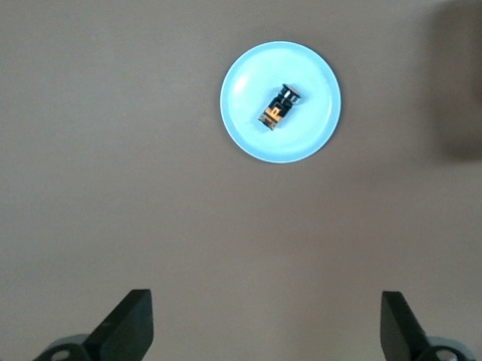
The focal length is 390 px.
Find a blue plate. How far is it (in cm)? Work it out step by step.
Location: (253, 81)
Endpoints: (237, 59), (323, 145)
Size in the image = √((323 − 237)² + (145 − 59)²) = 122 px
True size ≈ 18.8 cm
Distance from the camera = focal length × true size ÷ size in the image = 390 × 18.8 ÷ 122 = 60.1 cm
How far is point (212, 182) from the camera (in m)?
0.64
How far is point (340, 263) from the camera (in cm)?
66.9
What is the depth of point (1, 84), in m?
0.61
